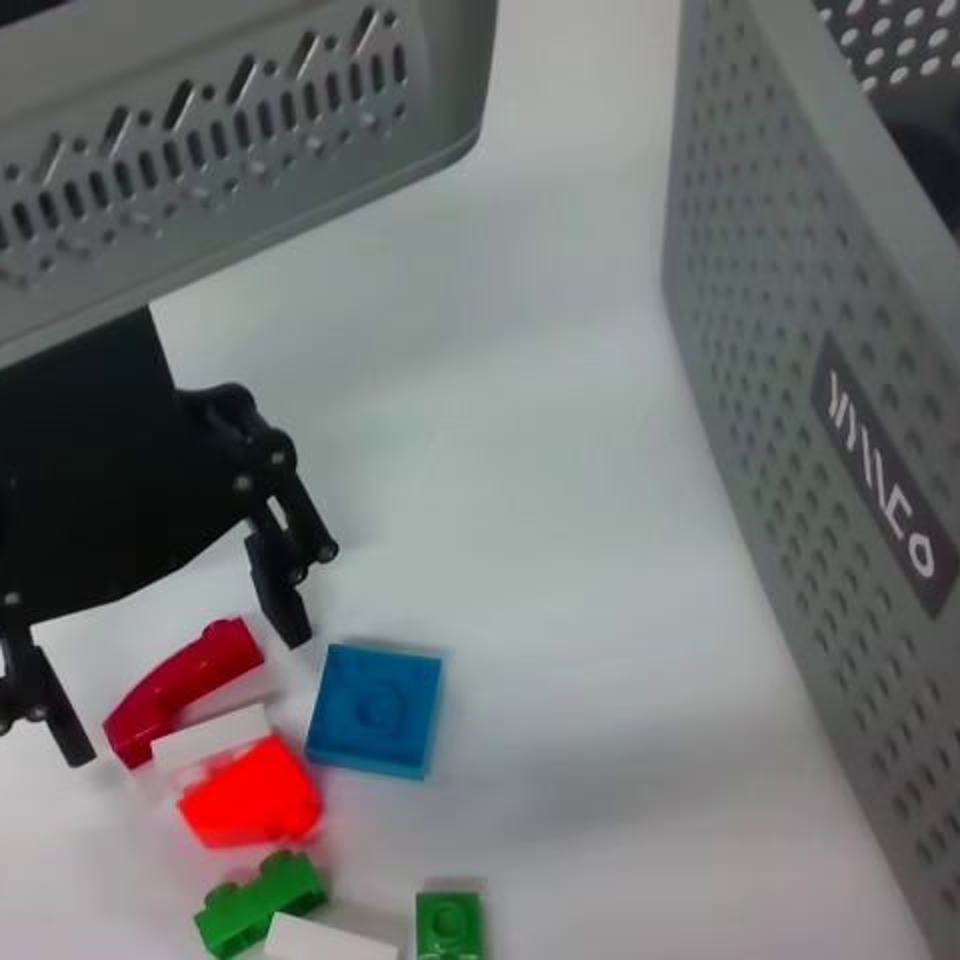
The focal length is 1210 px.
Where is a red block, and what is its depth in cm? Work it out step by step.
Location: (223, 655)
Edge pixels: (112, 748), (248, 631)
Size in the image = sqrt((248 - 112)^2 + (748 - 631)^2) = 179 px
Actual size: about 4.7 cm
Distance = focal length * actual size / size in the image = 1210 * 4.7 / 179 = 31.8 cm
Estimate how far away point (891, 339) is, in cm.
20.9
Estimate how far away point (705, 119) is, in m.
0.296
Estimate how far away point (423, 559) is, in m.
0.351
